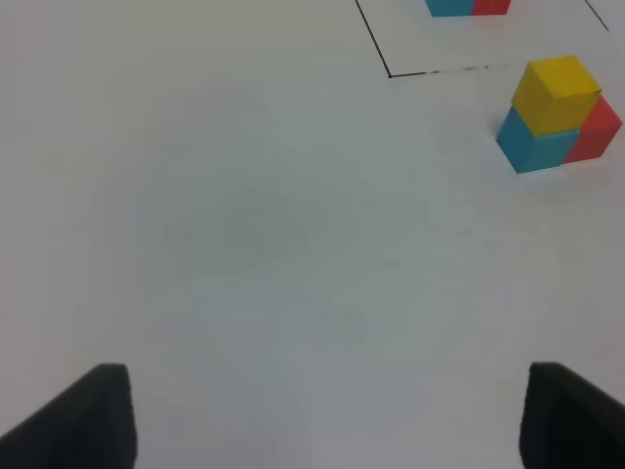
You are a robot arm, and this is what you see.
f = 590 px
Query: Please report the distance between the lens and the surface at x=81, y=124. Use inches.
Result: Its depth is about 17.4 in.
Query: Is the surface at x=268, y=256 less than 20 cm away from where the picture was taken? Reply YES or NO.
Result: NO.
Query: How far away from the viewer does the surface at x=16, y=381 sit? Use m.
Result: Somewhere near 0.330 m.
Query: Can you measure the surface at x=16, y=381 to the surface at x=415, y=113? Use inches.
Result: Approximately 13.6 in.
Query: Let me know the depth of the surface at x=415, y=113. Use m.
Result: Around 0.490 m.
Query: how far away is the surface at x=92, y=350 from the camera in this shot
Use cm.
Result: Estimated at 34.6 cm.
